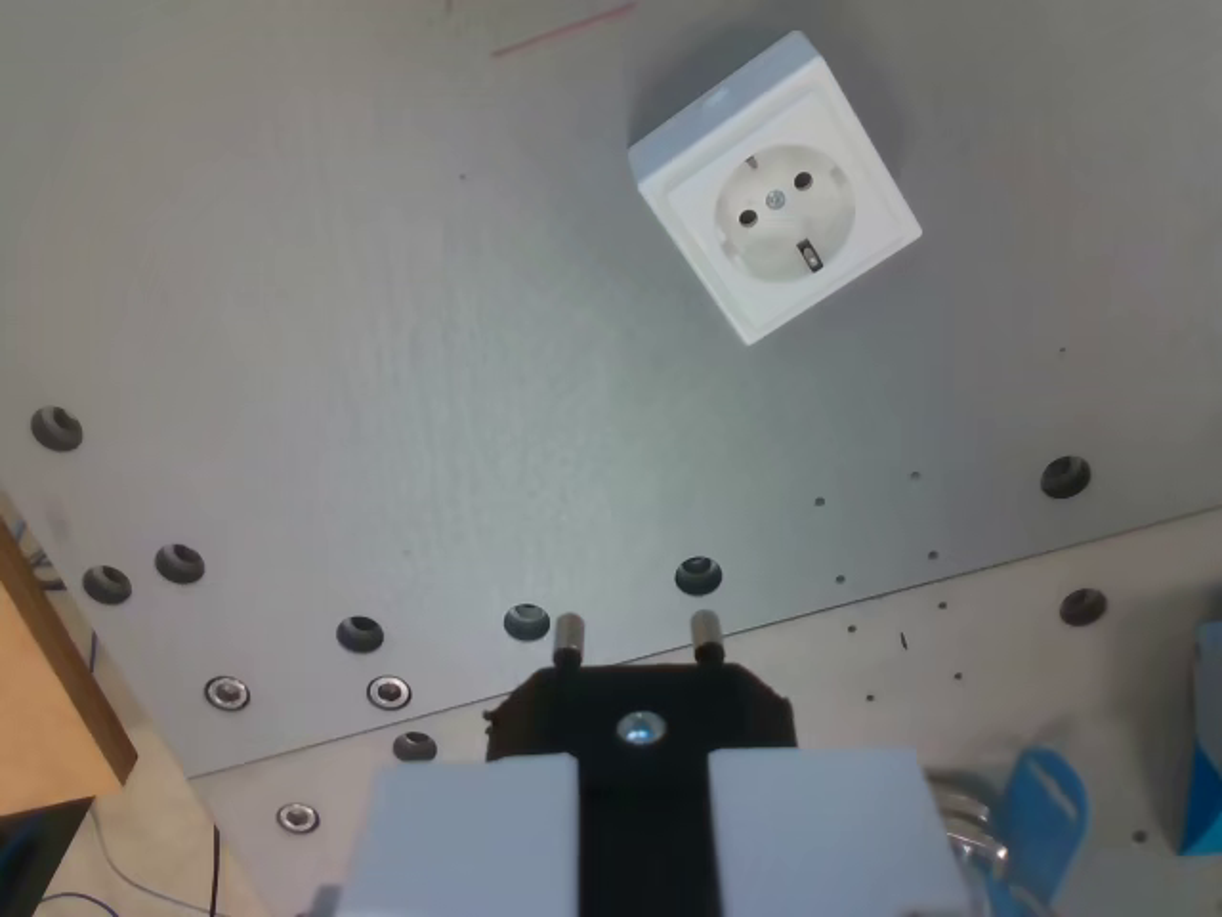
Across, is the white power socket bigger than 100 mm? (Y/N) N
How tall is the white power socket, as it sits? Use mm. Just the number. 50
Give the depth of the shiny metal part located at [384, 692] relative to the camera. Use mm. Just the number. 461
